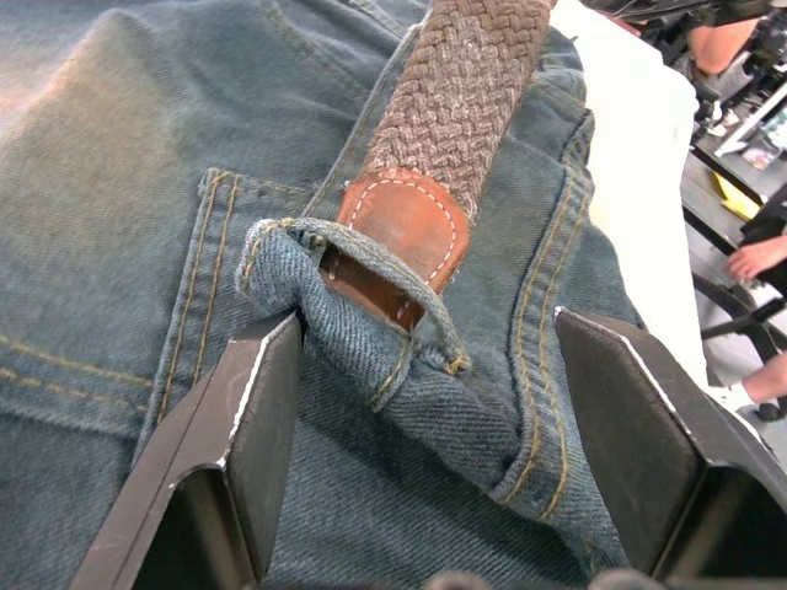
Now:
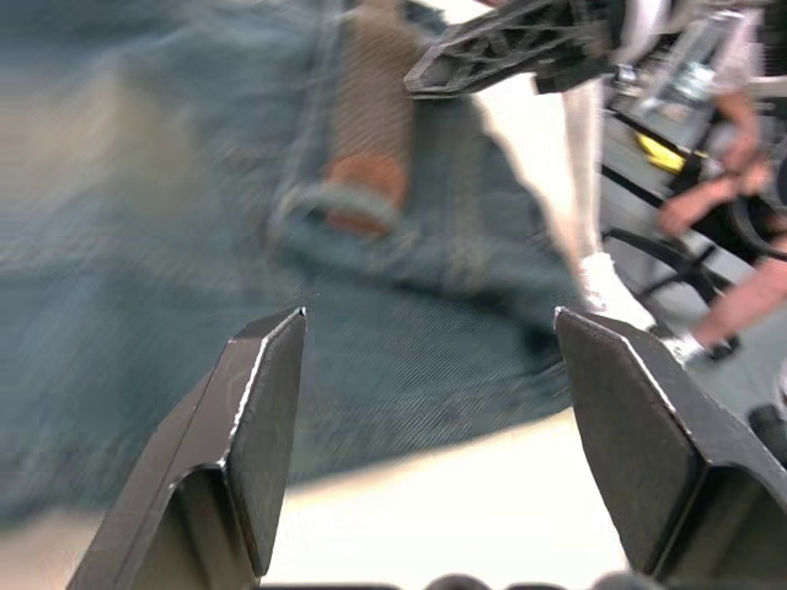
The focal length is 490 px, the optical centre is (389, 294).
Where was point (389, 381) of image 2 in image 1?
[516, 332]
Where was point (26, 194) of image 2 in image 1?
[204, 105]
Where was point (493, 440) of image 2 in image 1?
hidden
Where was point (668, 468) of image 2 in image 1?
on the gripper
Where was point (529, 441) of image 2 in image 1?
hidden
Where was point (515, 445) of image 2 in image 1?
hidden
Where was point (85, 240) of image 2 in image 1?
[253, 153]
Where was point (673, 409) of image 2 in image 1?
on the gripper
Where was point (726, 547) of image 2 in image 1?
on the gripper
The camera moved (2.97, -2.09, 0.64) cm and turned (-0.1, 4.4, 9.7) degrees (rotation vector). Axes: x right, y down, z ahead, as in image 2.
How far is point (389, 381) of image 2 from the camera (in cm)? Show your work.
Same point in image 1: (516, 332)
Lens distortion: small
With the camera's turn undone = (516, 332) rotated by (0.1, -4.4, -9.7) degrees = (481, 312)
Shift in x = 481 - 389 = 92 px
Pixels from centre = 481 - 389 = 92 px
Depth = (focal length * move right - pixels from centre * move ahead) / shift = (490 * 2.97 - 92 * 0.64) / 92 = (1455.3 - 58.88) / 92 = 1396.42 / 92 = 15.2 cm
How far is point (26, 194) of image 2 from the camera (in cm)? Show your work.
Same point in image 1: (204, 105)
Lens distortion: small
With the camera's turn undone = (204, 105) rotated by (0.1, -4.4, -9.7) degrees = (129, 136)
Shift in x = 129 - 26 = 103 px
Pixels from centre = 129 - 389 = -260 px
Depth = (focal length * move right - pixels from centre * move ahead) / shift = (490 * 2.97 - (-260) * 0.64) / 103 = (1455.3 - (-166.4)) / 103 = 1621.7 / 103 = 15.7 cm
